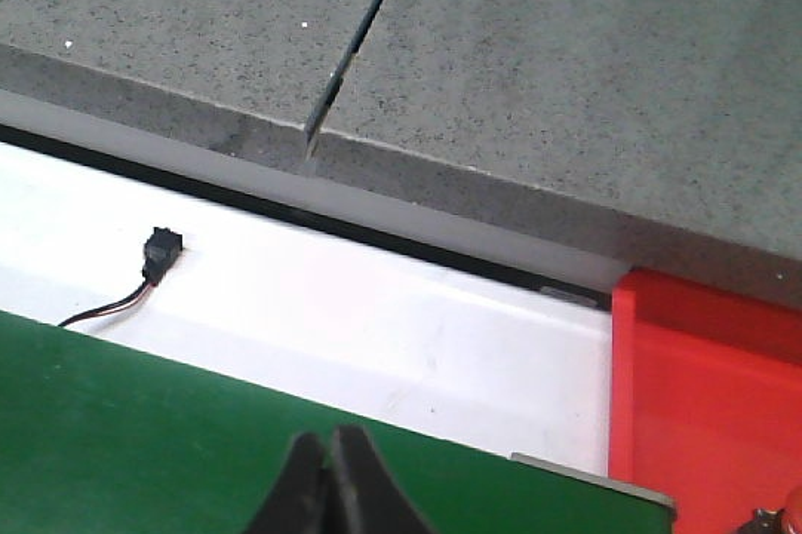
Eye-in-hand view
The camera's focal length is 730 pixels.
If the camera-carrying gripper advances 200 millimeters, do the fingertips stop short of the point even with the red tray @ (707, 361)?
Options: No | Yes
Yes
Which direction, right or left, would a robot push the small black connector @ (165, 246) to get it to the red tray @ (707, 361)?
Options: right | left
right
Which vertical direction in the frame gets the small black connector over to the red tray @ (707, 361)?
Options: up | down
down
